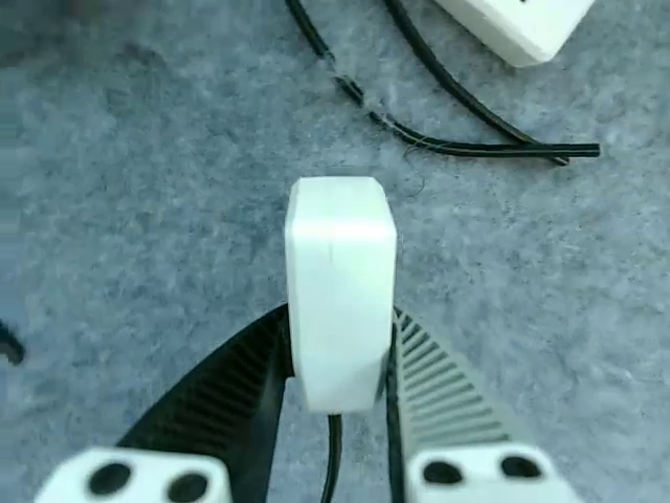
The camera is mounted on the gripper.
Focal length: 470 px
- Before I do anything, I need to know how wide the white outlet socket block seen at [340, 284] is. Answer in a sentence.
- The width of the white outlet socket block seen at [340, 284] is 2 centimeters.
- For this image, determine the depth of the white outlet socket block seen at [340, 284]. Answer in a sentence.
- The distance from the camera to the white outlet socket block seen at [340, 284] is 10 centimeters.
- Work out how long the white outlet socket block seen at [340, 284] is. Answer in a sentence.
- End to end, the white outlet socket block seen at [340, 284] spans about 6 centimeters.
